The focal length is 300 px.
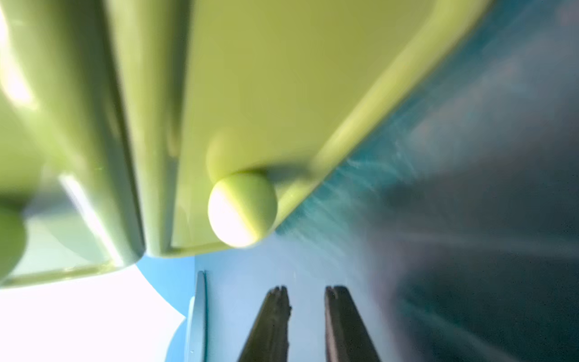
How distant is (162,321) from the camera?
0.79 meters

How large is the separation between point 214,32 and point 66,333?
2.919 feet

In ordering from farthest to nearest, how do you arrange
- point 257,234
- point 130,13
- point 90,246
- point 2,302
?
point 2,302 > point 90,246 > point 257,234 > point 130,13

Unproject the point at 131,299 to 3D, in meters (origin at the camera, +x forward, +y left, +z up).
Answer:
(0.769, 0.380, -0.261)

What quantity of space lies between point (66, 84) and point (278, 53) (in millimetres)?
36

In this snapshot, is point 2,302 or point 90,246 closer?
point 90,246

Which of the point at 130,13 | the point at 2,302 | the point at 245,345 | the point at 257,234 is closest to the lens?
the point at 130,13

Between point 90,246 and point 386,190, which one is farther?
point 90,246

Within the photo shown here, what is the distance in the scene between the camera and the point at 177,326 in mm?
803

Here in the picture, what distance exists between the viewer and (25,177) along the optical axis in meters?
0.07

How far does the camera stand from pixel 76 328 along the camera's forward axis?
723mm

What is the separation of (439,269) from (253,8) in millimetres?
70

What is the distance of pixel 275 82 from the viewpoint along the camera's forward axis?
0.06m

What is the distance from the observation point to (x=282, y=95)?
6.4cm

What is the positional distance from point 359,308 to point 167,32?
0.10m

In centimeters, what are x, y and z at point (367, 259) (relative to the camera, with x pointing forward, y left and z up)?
(10.4, -2.6, -2.4)

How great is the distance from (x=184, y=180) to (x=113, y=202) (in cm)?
2.1

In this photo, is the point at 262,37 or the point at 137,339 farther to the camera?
the point at 137,339

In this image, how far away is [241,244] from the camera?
0.330 feet

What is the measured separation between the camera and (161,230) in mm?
126

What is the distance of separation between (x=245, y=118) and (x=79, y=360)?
88.4 centimetres

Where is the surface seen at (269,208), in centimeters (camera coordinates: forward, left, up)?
(9.7, 0.6, -0.7)

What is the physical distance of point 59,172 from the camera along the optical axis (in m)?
0.07
